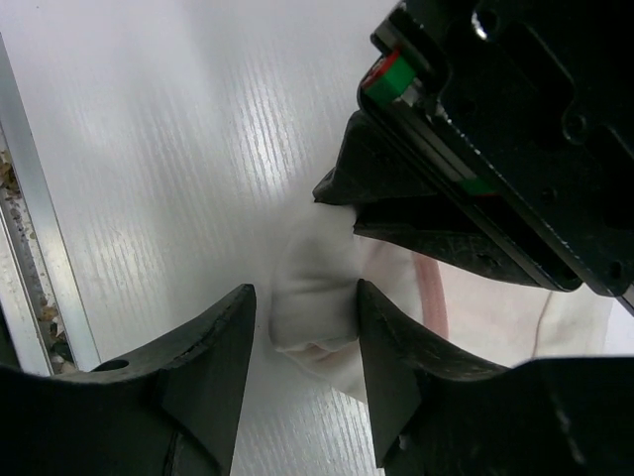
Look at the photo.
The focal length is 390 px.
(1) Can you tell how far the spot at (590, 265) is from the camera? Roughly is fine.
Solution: 7 cm
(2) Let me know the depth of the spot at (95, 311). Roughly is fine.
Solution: 15 cm
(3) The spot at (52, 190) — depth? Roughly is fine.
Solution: 15 cm
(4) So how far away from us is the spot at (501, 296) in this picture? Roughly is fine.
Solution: 19 cm
